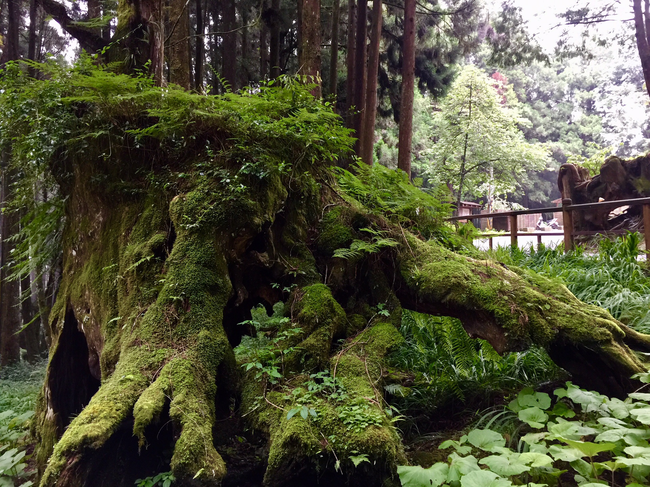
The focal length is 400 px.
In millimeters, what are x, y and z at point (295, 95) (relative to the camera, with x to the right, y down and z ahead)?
(-295, -1492, 3992)

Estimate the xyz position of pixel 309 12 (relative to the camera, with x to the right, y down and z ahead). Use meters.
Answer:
(-0.29, -4.43, 7.58)

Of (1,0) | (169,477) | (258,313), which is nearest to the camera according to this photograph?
(169,477)

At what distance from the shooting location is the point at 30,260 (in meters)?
4.15

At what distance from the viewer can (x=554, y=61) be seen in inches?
580

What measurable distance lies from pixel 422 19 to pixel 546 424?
44.1 feet

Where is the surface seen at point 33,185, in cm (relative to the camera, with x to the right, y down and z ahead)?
(-302, -60, 410)

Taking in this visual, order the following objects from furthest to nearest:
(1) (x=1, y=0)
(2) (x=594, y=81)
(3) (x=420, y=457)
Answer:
(2) (x=594, y=81) > (1) (x=1, y=0) > (3) (x=420, y=457)

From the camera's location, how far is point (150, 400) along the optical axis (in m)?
2.27

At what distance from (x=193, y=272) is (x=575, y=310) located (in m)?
3.02

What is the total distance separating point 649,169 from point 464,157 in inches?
397

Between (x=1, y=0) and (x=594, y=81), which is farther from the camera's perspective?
(x=594, y=81)

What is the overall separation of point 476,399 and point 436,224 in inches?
70.0

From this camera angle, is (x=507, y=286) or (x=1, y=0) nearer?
(x=507, y=286)

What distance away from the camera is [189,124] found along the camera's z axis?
3.50m

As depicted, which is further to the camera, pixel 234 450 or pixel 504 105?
pixel 504 105

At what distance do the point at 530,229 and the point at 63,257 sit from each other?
119 ft

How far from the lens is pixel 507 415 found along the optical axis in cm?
321

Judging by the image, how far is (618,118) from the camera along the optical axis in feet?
123

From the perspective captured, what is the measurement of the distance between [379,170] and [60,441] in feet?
12.1

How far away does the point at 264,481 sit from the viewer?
7.43ft

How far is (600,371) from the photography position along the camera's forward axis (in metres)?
3.12

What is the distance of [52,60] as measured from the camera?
3568mm
